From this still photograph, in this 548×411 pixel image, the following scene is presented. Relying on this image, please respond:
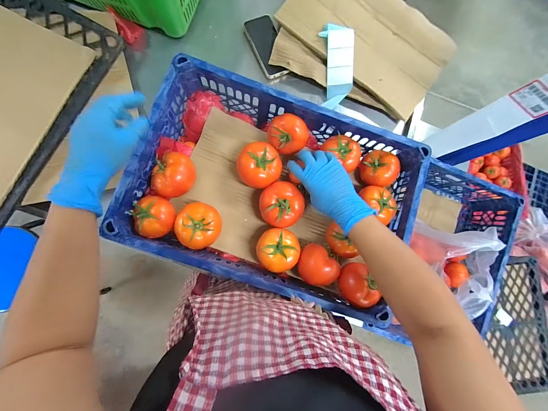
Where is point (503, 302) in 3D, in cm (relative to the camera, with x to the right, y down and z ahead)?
(86.1, 36.5, 90.8)

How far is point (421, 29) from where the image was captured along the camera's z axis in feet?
2.06

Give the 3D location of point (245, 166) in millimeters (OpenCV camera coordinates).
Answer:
(-53, -72, 455)

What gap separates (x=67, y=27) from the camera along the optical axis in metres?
0.52

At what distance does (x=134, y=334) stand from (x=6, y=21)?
130.8cm

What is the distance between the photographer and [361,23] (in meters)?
0.62

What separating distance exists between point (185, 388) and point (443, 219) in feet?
2.93

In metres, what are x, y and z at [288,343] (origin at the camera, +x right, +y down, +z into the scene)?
(0.014, 0.127, 0.222)

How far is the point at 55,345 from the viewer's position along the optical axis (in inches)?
9.47

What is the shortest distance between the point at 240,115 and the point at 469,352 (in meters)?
0.52

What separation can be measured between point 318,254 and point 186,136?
1.215 feet

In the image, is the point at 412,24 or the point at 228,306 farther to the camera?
the point at 412,24

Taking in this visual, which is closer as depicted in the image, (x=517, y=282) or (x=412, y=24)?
(x=412, y=24)

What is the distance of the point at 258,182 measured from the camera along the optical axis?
456mm

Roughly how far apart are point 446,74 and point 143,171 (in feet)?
6.42

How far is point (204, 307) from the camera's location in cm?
26.8

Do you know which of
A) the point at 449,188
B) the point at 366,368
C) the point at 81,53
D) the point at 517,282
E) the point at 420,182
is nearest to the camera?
the point at 366,368

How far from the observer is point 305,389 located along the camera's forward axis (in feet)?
0.67

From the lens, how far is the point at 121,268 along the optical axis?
122.4 cm

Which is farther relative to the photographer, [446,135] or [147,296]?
[147,296]

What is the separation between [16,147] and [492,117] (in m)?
1.14

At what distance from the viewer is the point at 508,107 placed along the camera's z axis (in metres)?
0.48

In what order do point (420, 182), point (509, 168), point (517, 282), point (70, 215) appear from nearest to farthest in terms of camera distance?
point (70, 215), point (420, 182), point (517, 282), point (509, 168)
